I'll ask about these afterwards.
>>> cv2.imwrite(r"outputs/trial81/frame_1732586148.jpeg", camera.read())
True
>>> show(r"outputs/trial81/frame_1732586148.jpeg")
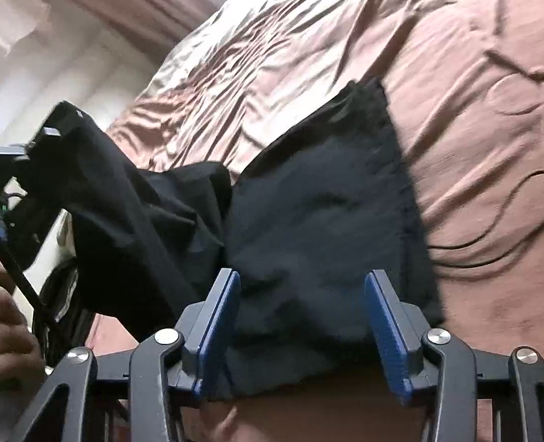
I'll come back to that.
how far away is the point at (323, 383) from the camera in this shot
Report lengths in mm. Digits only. 190
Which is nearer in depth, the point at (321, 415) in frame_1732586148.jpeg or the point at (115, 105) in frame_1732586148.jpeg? point at (321, 415) in frame_1732586148.jpeg
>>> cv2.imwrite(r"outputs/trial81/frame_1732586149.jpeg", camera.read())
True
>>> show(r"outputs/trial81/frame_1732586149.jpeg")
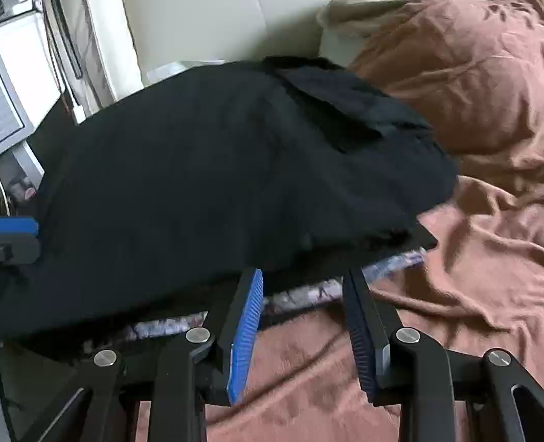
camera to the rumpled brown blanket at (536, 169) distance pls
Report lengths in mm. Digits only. 327
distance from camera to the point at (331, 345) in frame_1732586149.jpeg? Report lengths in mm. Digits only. 269
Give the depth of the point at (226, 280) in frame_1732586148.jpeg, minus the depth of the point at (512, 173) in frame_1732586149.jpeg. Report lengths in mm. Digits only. -230
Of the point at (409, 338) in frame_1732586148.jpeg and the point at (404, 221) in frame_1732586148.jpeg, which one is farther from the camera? point at (404, 221) in frame_1732586148.jpeg
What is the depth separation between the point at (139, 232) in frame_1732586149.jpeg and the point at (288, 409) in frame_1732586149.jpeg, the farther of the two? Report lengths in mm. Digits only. 51
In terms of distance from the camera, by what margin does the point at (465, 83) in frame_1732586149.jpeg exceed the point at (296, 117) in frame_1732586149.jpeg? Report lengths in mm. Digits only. 129
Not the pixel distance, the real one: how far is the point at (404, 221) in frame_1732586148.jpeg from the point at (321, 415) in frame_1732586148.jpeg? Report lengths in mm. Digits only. 139
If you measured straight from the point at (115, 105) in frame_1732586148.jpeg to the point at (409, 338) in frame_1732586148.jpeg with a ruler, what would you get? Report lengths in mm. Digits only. 1748
